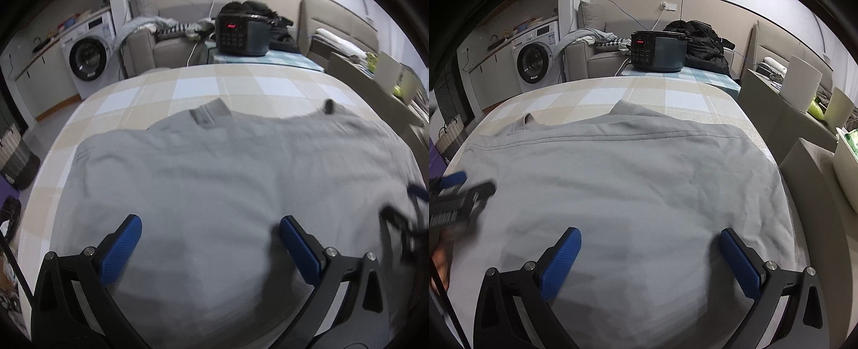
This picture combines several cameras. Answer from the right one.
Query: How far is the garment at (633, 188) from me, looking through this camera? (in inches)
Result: roughly 5 in
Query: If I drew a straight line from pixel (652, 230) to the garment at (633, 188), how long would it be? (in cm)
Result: roughly 4 cm
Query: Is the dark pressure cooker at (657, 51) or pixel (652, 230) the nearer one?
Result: pixel (652, 230)
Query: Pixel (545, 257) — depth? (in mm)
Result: roughly 68 mm
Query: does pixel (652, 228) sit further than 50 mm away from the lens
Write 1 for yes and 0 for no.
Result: 1
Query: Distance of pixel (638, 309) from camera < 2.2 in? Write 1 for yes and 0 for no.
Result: 0
